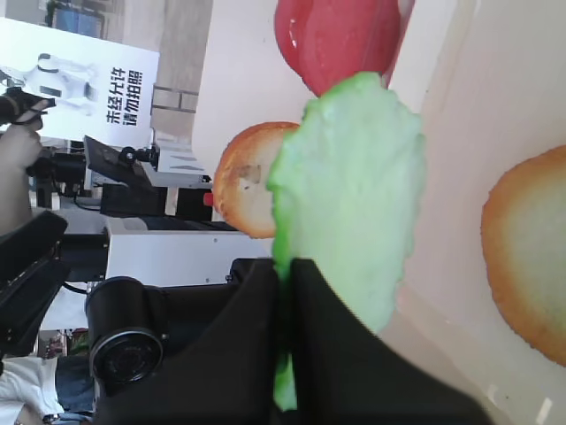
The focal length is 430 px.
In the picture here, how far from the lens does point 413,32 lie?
0.847 ft

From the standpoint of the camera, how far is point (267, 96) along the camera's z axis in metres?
0.479

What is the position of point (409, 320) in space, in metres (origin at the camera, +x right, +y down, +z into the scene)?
(0.080, 0.078, 0.279)

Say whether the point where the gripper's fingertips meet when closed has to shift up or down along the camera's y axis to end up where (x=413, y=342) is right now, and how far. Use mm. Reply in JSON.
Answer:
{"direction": "down", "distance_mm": 62}

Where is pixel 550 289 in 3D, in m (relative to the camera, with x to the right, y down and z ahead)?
(0.113, 0.039, 0.186)

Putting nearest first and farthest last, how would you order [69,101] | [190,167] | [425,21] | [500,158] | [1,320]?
[500,158], [425,21], [1,320], [190,167], [69,101]

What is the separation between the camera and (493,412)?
0.223 m

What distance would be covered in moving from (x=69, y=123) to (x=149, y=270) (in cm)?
208.8

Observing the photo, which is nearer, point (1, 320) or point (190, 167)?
point (1, 320)

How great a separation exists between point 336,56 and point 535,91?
0.371 feet

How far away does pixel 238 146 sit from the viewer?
0.308 metres

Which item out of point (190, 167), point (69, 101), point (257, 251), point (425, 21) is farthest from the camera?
point (69, 101)

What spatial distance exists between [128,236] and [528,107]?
2.775 ft

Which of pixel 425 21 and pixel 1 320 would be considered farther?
pixel 1 320

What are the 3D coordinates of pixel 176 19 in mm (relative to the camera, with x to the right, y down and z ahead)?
(-976, -1603, 3886)

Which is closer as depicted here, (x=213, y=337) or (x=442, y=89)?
(x=213, y=337)

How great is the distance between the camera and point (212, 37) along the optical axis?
2.117 feet

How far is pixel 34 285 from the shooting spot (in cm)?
32.5

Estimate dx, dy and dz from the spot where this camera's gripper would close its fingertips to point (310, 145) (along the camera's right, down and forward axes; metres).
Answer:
(0.008, -0.042, 0.013)

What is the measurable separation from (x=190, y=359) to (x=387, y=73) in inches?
10.16

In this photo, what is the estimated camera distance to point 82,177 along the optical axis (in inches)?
60.40

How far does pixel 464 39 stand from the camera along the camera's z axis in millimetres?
251

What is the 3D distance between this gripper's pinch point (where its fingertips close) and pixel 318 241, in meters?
0.025

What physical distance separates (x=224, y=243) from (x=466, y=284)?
0.832 m

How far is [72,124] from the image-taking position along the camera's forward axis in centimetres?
268.0

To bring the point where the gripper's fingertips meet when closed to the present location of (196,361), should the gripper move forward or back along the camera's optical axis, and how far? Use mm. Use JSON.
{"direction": "back", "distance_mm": 52}

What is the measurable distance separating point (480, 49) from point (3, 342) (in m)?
0.369
